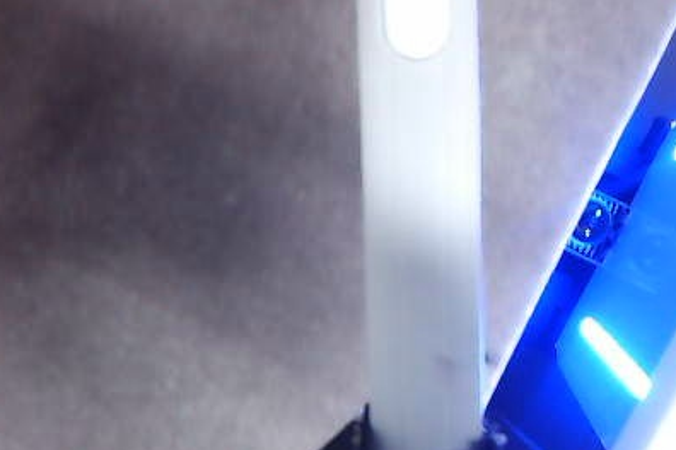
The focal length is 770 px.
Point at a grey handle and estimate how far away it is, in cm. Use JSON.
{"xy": [424, 299], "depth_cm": 11.4}
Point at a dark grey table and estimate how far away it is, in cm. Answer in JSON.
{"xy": [91, 266], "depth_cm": 21.0}
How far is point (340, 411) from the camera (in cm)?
22.0
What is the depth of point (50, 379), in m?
0.213
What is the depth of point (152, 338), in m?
0.214
